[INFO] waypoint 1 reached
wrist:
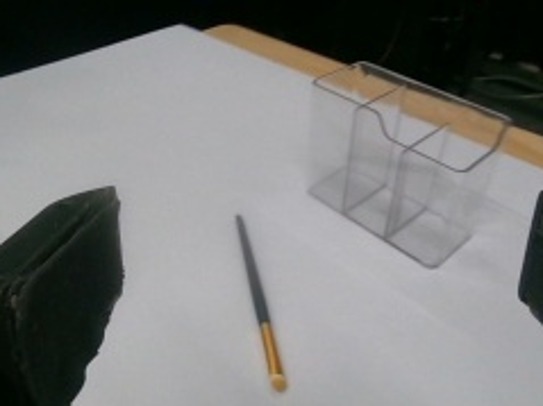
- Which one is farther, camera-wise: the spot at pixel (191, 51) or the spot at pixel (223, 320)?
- The spot at pixel (191, 51) is farther.
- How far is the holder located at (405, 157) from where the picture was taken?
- That's 0.320 m.
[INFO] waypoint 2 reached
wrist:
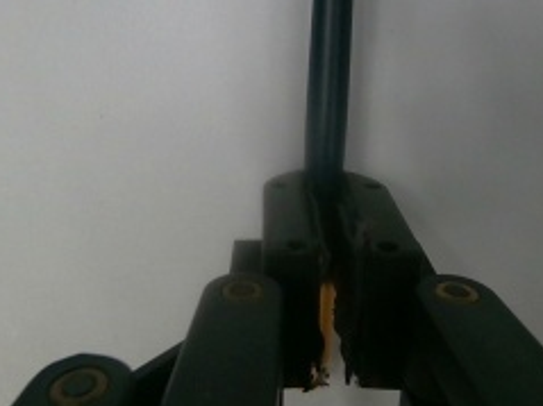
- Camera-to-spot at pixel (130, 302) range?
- I'd say 0.120 m.
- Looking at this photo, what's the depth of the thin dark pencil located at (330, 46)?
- Depth: 0.086 m.
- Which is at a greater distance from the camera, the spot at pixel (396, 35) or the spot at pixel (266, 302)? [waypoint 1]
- I'd go with the spot at pixel (396, 35).
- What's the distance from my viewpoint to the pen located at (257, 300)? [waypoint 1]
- Roughly 0.324 m.
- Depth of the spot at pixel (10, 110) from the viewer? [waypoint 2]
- Approximately 0.110 m.
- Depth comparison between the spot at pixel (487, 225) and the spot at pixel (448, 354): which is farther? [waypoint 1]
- I'd go with the spot at pixel (487, 225).
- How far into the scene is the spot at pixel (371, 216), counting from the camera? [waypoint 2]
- Depth: 0.080 m.
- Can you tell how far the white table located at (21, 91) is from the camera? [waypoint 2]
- I'd say 0.109 m.
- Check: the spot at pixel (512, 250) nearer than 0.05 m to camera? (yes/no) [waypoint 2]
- no
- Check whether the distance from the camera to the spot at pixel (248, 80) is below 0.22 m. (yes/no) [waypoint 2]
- yes
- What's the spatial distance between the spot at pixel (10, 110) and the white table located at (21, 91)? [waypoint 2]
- Estimated: 0.005 m.
